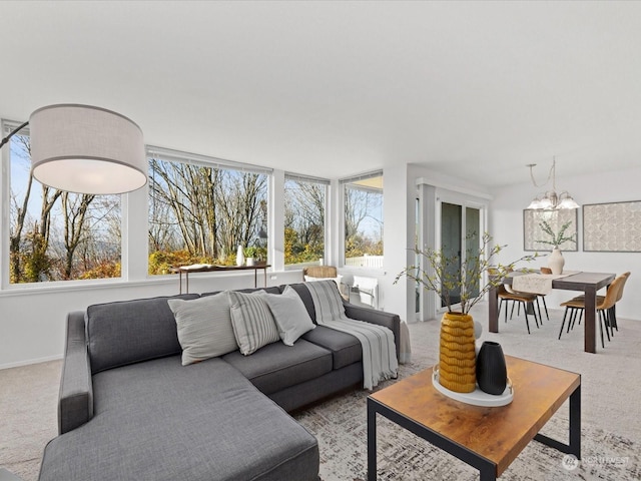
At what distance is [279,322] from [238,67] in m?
1.84

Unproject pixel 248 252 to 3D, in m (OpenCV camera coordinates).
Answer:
(-1.05, 0.17, 4.67)

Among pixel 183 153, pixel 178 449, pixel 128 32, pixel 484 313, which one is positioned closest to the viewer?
pixel 178 449

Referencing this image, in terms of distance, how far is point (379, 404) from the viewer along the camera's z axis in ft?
4.96

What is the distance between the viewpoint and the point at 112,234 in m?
3.76

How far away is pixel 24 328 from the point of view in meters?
3.14

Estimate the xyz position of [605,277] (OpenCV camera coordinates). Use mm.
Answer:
(3630, 466, 4043)

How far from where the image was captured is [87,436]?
1.25 metres

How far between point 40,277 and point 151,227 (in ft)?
3.92

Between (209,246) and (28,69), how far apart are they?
8.70 feet

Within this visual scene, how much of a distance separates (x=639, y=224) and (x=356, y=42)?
565 cm

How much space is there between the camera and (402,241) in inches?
183

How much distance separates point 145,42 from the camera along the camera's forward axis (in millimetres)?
1903

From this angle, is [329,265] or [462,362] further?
[329,265]

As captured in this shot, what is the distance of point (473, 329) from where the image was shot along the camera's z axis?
5.17ft

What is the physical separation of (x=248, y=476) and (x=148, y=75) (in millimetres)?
2506

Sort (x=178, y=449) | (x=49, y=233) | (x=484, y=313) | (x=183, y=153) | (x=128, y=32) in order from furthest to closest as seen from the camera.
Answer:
(x=484, y=313), (x=183, y=153), (x=49, y=233), (x=128, y=32), (x=178, y=449)

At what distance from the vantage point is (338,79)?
2318 mm

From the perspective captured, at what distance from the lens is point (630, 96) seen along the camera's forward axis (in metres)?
2.55

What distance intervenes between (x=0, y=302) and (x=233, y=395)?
2999 mm

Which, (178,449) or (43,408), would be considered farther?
(43,408)

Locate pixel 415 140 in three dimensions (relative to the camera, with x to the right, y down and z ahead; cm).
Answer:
(109, -115, 365)

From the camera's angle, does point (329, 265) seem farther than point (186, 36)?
Yes
